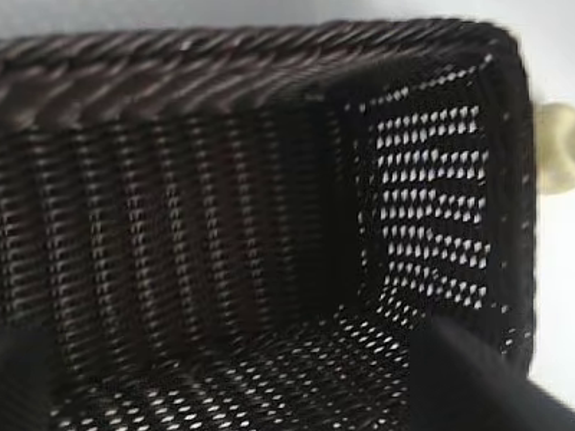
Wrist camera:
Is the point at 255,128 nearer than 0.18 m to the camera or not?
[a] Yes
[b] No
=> [b]
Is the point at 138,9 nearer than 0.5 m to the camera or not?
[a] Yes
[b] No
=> [a]
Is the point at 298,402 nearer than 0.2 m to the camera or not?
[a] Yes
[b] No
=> [b]
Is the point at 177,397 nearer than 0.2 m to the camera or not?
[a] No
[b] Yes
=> [a]
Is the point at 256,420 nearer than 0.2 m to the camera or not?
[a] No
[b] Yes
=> [a]
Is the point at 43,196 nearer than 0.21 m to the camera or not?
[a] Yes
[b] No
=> [b]
